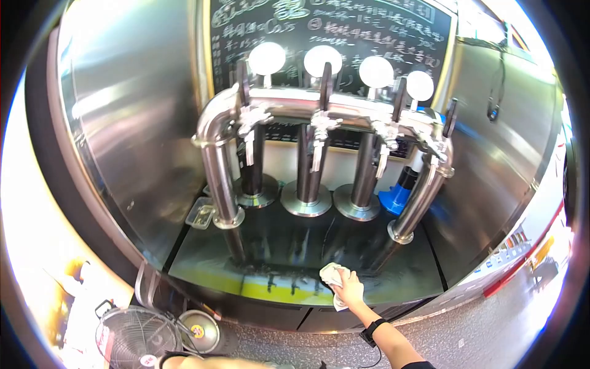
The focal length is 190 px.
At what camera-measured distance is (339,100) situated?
54.6cm

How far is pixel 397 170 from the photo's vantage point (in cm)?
97.1

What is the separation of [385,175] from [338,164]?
31.1 centimetres

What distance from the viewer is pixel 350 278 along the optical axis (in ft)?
1.81

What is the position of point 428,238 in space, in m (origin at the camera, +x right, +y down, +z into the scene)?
(0.679, 0.258, 0.717)

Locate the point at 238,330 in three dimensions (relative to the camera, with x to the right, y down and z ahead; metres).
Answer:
(-0.400, 1.129, 1.108)

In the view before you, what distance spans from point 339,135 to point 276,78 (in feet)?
1.34

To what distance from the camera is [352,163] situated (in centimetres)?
105.3

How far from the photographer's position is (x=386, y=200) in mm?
934

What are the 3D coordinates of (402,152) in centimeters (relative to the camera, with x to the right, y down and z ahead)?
(62.4, -18.6, 91.3)

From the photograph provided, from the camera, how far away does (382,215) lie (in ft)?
4.18

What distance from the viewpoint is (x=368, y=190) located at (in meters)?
0.80

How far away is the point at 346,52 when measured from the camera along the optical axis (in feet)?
1.99

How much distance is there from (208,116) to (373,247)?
117.9cm

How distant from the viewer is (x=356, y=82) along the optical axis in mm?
703
